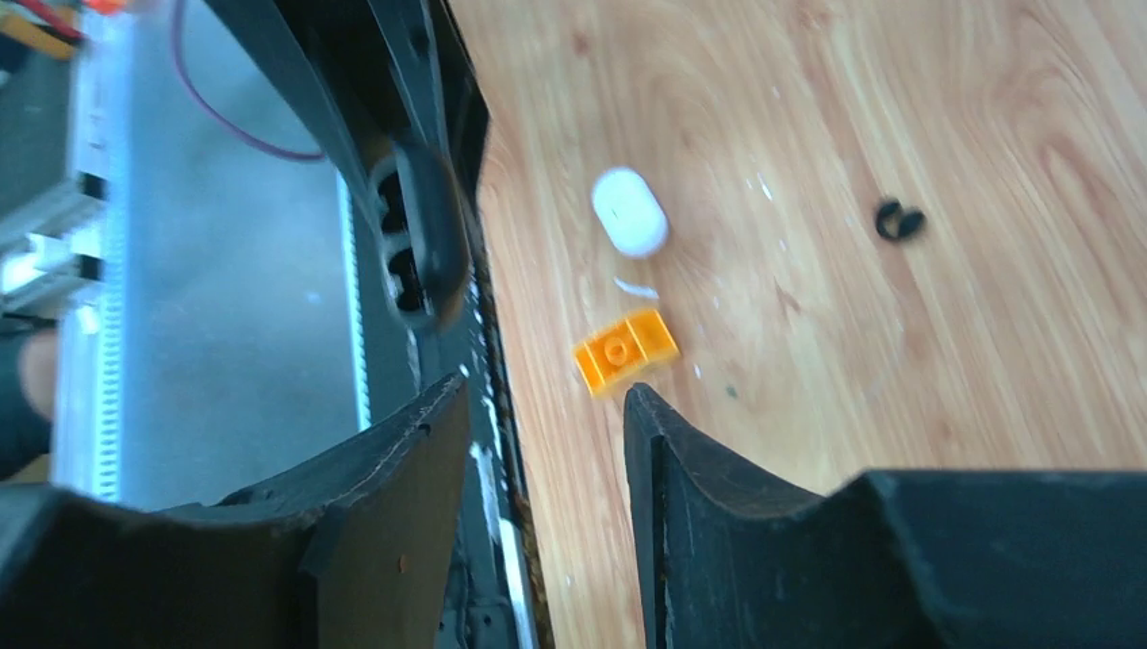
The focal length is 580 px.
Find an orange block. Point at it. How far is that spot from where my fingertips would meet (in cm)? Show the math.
Where the fingertips would meet: at (544, 391), depth ≈ 14.9 cm
Orange block: at (630, 345), depth ≈ 36.2 cm
Forward = object depth - fingertip depth = 36.2 - 14.9 = 21.3 cm
Right of the fingertips ≈ 4.5 cm
Down from the fingertips ≈ -0.3 cm
Total distance = sqrt(forward^2 + right^2 + down^2) = sqrt(21.3^2 + 4.5^2 + (-0.3)^2) = 21.8 cm
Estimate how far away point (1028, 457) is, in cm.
29.6
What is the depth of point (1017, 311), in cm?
30.9
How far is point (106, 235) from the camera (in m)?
0.701
